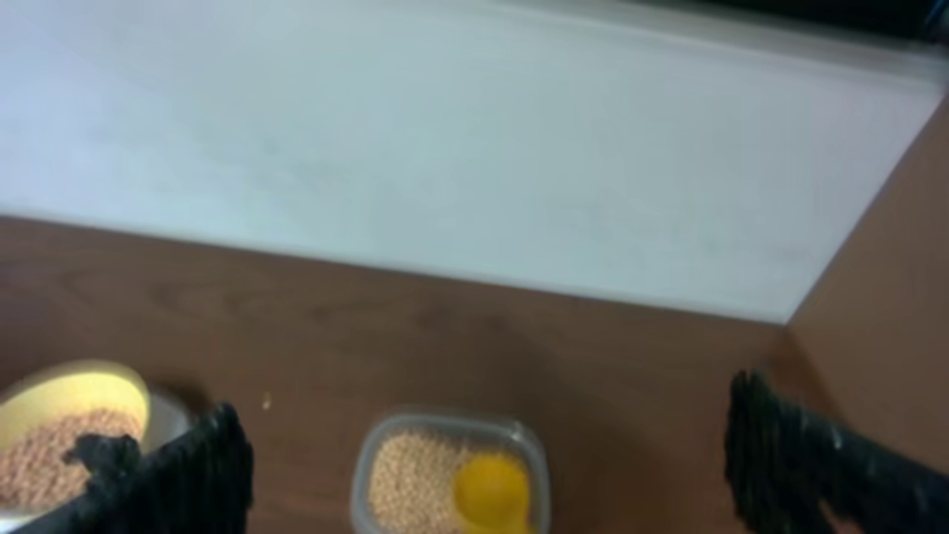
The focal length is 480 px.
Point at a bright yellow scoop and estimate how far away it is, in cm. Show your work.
Pixel: (493, 487)
Edges: (454, 493), (528, 493)
Size in the image = 528 - 454 = 74 px
Physical size: about 6.2 cm
Depth = focal length * physical size / size in the image = 480 * 6.2 / 74 = 40.2 cm
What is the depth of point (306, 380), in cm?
52.7
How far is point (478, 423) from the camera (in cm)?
44.5
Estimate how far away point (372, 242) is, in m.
0.665
